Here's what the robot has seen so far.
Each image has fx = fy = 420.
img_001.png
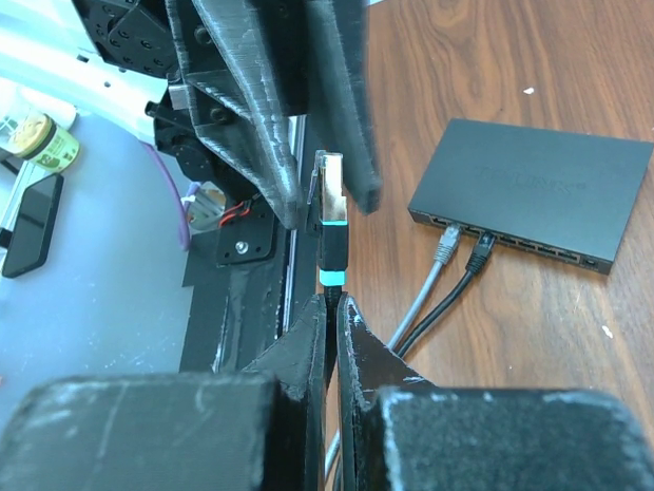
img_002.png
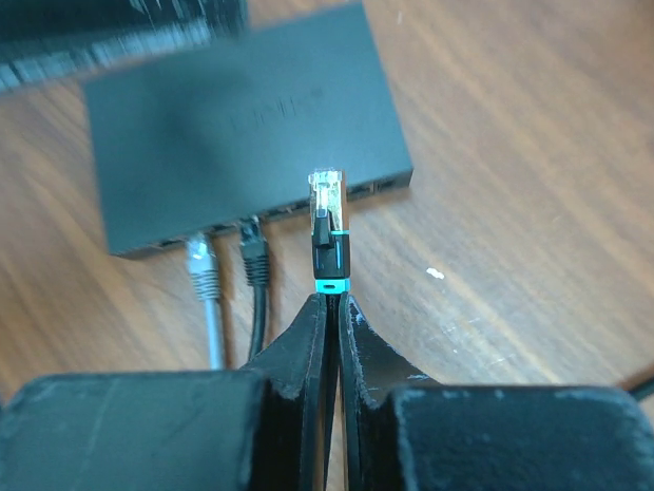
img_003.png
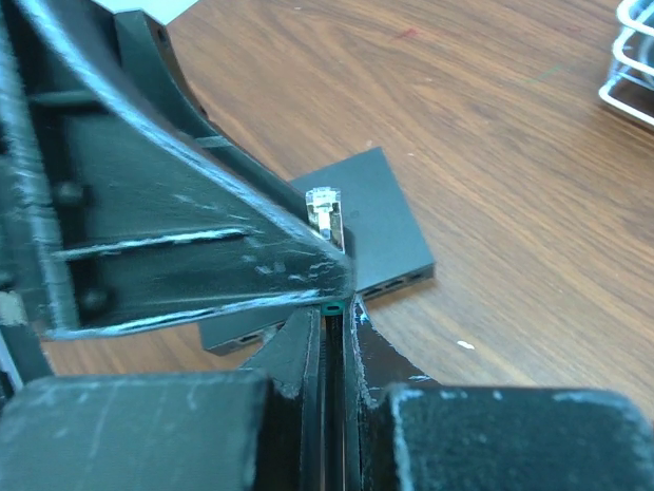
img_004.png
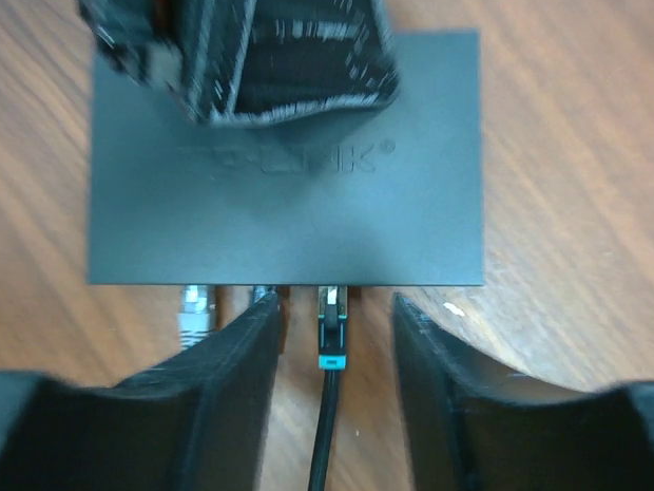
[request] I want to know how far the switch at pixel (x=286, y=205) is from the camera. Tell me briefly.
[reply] Estimated at 16.2 cm.
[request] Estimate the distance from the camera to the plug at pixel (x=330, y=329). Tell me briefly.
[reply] The camera is 16.6 cm from the plug at pixel (x=330, y=329).
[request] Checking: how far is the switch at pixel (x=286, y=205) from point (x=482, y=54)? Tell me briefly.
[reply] My estimate is 11.1 cm.
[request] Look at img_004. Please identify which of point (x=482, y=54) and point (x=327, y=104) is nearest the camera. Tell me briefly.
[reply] Going with point (x=327, y=104).
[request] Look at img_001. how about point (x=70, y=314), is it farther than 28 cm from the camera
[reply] yes
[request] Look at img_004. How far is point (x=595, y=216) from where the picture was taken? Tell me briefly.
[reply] It's about 17.3 cm away.
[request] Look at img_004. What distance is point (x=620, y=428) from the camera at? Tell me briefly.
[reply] Looks like 3.4 cm.
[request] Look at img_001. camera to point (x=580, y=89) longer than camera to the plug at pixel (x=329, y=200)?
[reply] yes
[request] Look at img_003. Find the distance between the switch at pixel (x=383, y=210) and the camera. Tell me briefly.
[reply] About 27.9 cm.
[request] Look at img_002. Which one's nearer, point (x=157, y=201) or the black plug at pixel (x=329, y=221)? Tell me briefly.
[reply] Pretty sure it's the black plug at pixel (x=329, y=221).
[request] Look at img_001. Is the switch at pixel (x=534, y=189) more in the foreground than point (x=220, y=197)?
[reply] yes
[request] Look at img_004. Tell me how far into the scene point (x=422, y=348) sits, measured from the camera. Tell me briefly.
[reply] Maybe 9.7 cm.
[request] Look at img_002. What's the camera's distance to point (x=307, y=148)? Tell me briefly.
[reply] That's 20.7 cm.
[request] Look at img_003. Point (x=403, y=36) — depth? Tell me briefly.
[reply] It's about 37.8 cm away.
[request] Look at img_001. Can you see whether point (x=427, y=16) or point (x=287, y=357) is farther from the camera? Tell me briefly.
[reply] Probably point (x=427, y=16).
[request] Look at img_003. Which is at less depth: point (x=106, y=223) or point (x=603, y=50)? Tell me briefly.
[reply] It looks like point (x=106, y=223) is nearer.
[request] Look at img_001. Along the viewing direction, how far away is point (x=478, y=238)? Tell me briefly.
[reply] Its depth is about 34.3 cm.
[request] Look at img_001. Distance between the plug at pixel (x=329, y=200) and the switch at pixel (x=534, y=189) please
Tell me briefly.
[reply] About 24.7 cm apart.
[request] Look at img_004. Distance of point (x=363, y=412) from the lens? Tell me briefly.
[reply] Point (x=363, y=412) sits about 17.9 cm away.
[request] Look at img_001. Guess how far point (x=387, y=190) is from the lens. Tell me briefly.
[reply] Looks like 40.8 cm.
